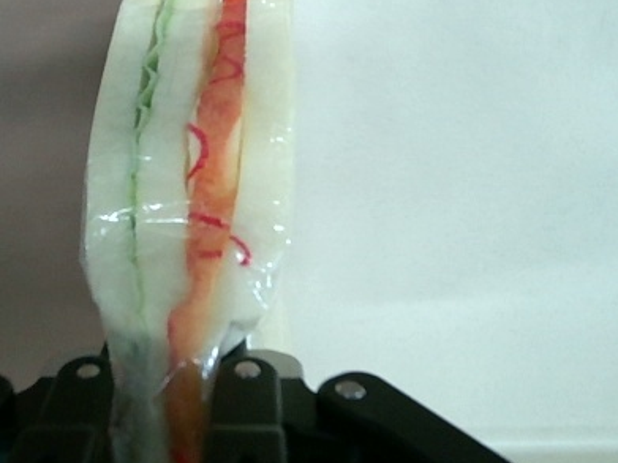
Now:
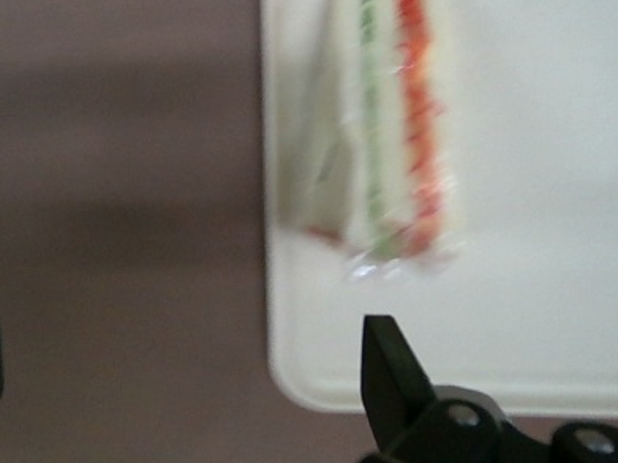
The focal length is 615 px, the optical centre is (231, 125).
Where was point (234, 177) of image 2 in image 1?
hidden
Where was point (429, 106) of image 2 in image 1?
moved
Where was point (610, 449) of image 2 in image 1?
on the gripper
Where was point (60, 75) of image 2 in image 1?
out of view
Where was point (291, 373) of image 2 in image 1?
hidden
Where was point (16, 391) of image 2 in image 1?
out of view
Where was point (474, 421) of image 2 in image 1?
on the gripper
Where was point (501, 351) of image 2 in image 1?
hidden
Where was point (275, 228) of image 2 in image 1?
hidden
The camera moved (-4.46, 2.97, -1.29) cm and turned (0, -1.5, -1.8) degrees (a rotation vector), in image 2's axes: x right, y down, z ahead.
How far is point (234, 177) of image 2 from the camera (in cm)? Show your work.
Same point in image 1: hidden, so can't triangulate
Estimated depth ≈ 32.9 cm
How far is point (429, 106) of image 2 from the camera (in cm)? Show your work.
Same point in image 1: it moved, so can't triangulate
Estimated depth ≈ 25.2 cm
